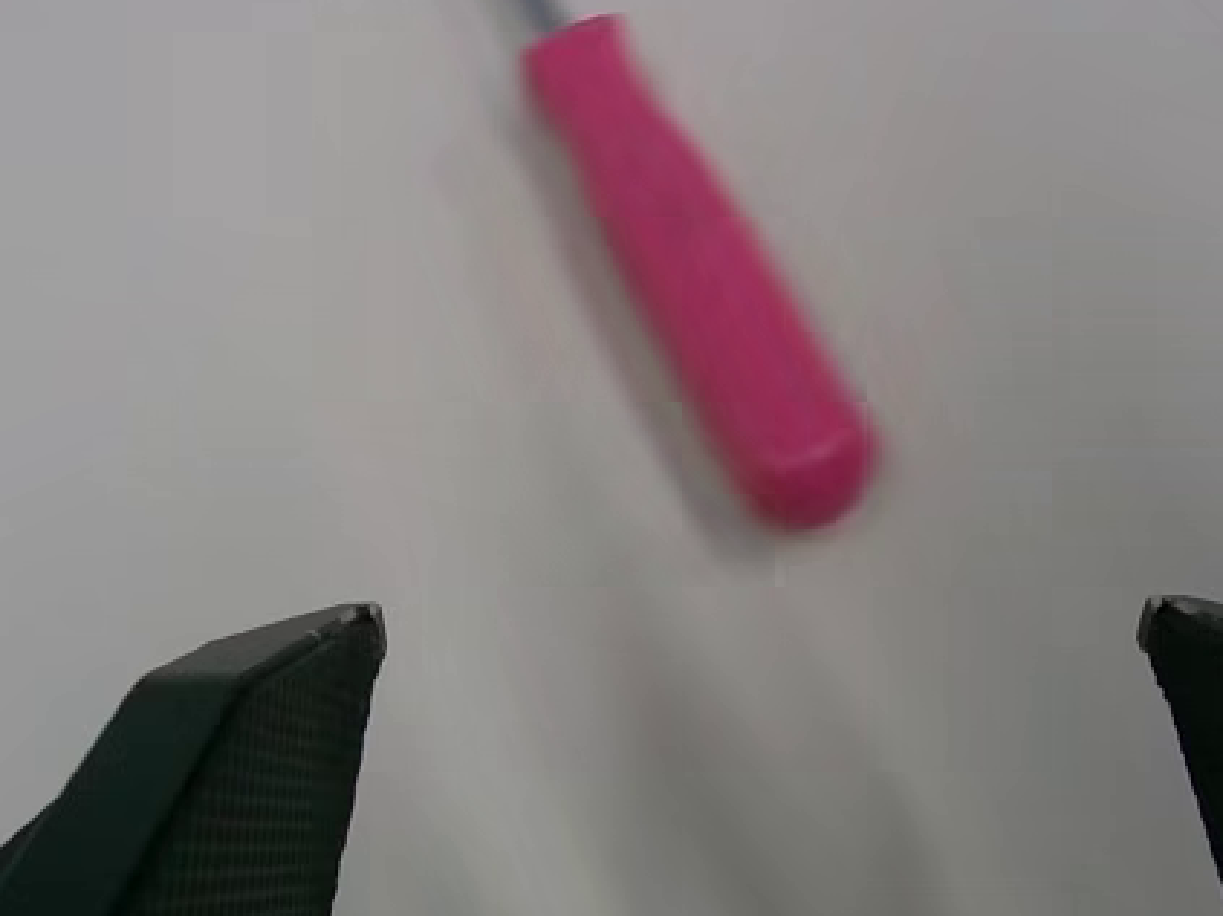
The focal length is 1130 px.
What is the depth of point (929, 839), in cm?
15.0
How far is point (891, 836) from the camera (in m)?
0.151
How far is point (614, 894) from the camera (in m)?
0.154
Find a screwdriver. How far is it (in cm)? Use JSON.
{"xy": [787, 431], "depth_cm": 15.9}
